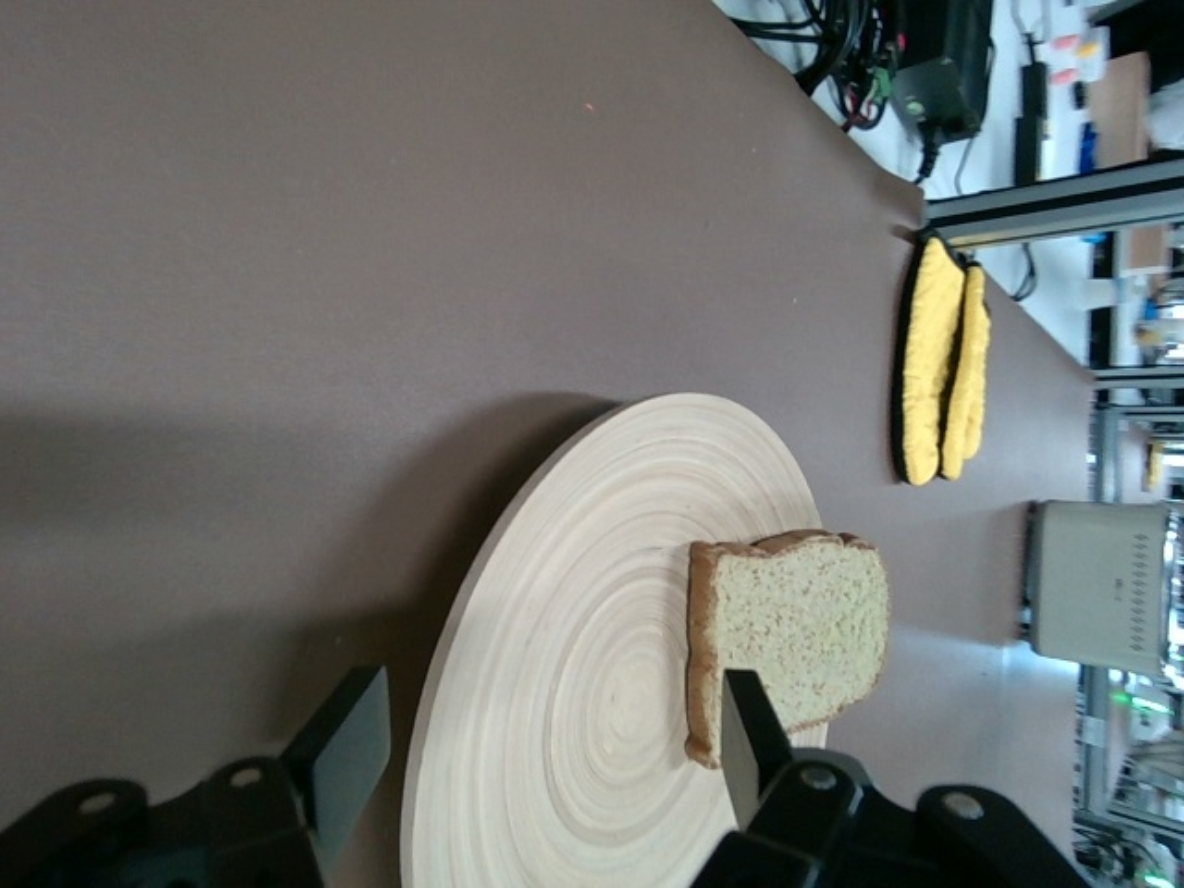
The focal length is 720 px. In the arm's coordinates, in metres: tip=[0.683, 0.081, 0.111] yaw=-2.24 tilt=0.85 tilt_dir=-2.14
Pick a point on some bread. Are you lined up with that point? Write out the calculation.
Bread: at (790, 605)
Where the gripper would land if lowered straight down: (312, 639)
Offset right in the image ≈ 0.247 m
Offset up in the image ≈ -0.027 m (measured in the arm's xy plane; from this camera angle, the point appears above the landing spot)
Image right, in the arm's axes = (cos(yaw), sin(yaw)) = (cos(-2.24), sin(-2.24)) = (-0.620, -0.784)
Image up, in the arm's axes = (-sin(yaw), cos(yaw)) = (0.784, -0.620)
Move = offset right × image right + offset up × image up = 0.247 × (-0.620, -0.784) + (-0.027) × (0.784, -0.620) = (-0.174, -0.177) m
Target = tip + move = (0.683, 0.081) + (-0.174, -0.177) = (0.509, -0.096) m
Distance to move = √((-0.174)² + (-0.177)²) = 0.248 m
Lined up (within 0.02 m)? 0.248 ≥ 0.02, so no
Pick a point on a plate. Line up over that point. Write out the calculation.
Plate: at (552, 776)
Where the gripper would land if lowered straight down: (312, 639)
Offset right in the image ≈ 0.099 m
Offset up in the image ≈ -0.078 m
Image right, in the arm's axes = (cos(yaw), sin(yaw)) = (cos(-2.24), sin(-2.24)) = (-0.620, -0.784)
Image up, in the arm's axes = (-sin(yaw), cos(yaw)) = (0.784, -0.620)
Move = offset right × image right + offset up × image up = 0.099 × (-0.620, -0.784) + (-0.078) × (0.784, -0.620) = (-0.123, -0.029) m
Target = tip + move = (0.683, 0.081) + (-0.123, -0.029) = (0.560, 0.052) m
Distance to move = √((-0.123)² + (-0.029)²) = 0.126 m
Lined up already (within 0.02 m)? 0.126 ≥ 0.02, so no
